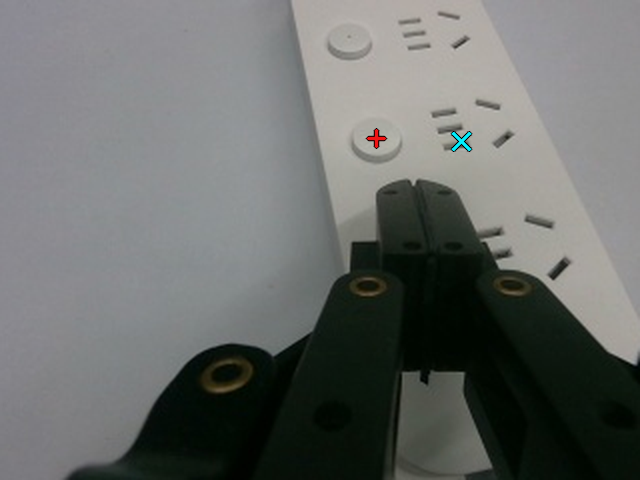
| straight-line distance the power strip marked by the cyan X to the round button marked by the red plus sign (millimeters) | 25 |
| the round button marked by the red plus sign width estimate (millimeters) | 15 |
